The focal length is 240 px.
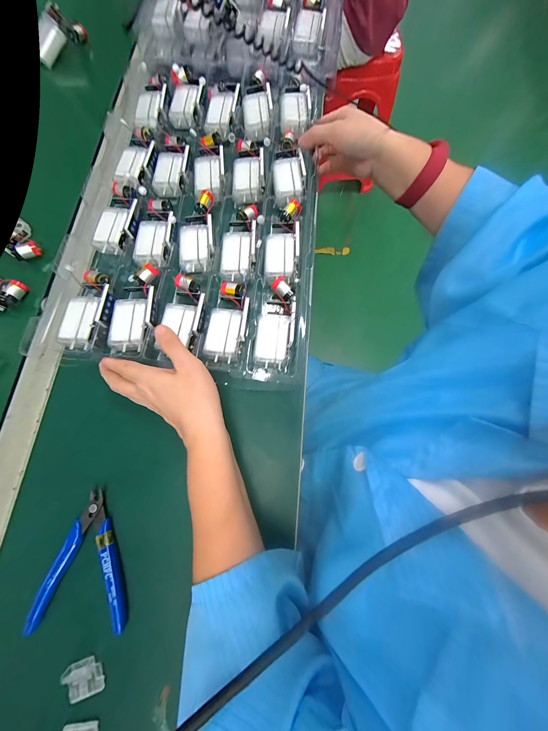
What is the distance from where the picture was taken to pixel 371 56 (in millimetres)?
839

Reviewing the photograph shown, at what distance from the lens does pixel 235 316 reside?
0.924 feet

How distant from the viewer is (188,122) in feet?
1.187

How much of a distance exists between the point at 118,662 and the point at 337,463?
10.85 inches

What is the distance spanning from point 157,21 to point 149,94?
4.61 inches

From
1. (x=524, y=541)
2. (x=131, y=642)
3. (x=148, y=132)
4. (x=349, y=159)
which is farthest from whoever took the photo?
(x=148, y=132)

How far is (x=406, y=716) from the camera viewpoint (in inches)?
4.29

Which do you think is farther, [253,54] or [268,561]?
[253,54]

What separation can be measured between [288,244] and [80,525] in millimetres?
385

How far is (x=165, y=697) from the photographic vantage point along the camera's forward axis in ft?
0.700

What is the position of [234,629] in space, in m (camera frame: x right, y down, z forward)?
(-0.027, 0.178, 0.162)

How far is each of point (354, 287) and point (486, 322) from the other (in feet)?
3.926

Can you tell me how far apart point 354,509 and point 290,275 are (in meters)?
0.255

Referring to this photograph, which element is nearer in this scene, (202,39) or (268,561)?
(268,561)

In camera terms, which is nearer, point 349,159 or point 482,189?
point 482,189

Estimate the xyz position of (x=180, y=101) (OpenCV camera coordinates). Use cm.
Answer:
(-14.1, -39.9, 36.3)

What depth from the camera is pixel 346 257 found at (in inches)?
48.17

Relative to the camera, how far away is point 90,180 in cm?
32.4

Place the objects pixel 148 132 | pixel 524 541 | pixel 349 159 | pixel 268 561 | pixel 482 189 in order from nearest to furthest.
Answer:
pixel 524 541 < pixel 268 561 < pixel 482 189 < pixel 349 159 < pixel 148 132

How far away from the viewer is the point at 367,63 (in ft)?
2.751

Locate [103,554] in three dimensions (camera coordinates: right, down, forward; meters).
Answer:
(-0.165, 0.182, 0.232)

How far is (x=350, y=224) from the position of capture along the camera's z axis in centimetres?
125.3

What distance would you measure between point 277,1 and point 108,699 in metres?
0.896
